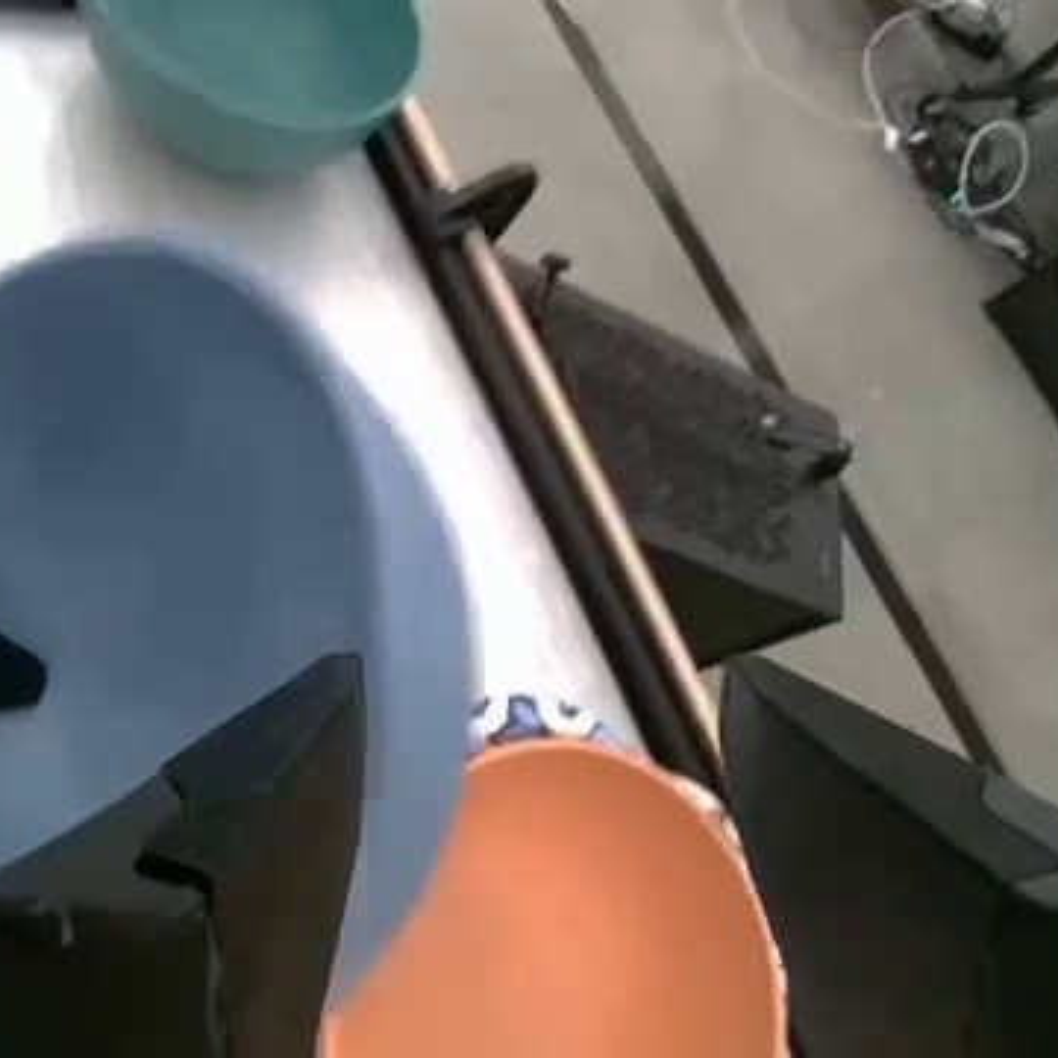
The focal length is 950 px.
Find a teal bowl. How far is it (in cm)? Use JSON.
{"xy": [324, 83], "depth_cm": 46.3}
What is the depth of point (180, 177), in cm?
41.5
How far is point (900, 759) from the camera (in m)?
0.077
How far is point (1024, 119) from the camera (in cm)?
239.4
